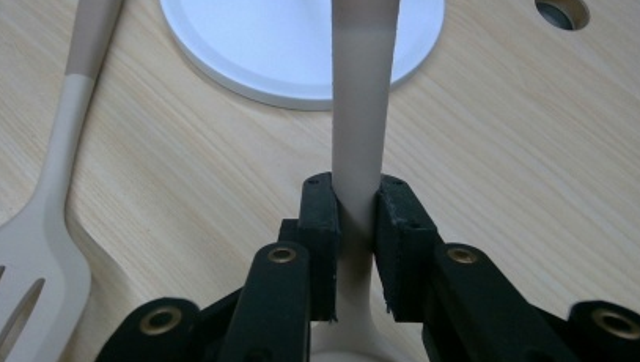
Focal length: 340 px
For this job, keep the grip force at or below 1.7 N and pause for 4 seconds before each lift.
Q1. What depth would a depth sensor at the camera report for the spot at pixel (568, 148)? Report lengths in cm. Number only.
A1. 24.0

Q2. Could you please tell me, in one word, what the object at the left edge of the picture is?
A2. Spatula

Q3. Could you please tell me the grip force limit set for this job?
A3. The grip force limit is 1.7 N.

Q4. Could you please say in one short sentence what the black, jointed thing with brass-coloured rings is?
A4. It is the gripper, with its two jaws.

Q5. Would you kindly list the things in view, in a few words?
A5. Two beige utensils, a white disc, black gripper jaws, wooden surface

